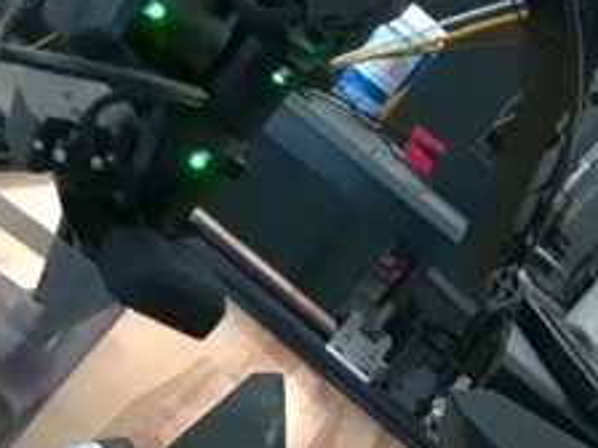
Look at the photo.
I want to know how far the spot at 444,332 is from the camera. Give it in inches. Number only.
Answer:
29.5
The spot at 364,345 closer than the spot at 415,129?
Answer:
Yes
Need the closer of the spot at 428,132 and the spot at 415,425 to the camera.
Answer:
spot at 415,425
How far from the camera would you say the spot at 180,145 is (inches)? Number only.
Answer:
16.0
In this photo, does the spot at 236,44 lie less than 10 inches from the point the shot was taken from?
Answer:
No
What is the true 3D distance from the spot at 415,425 to the spot at 444,332 (inches)? Number only.
Answer:
3.3
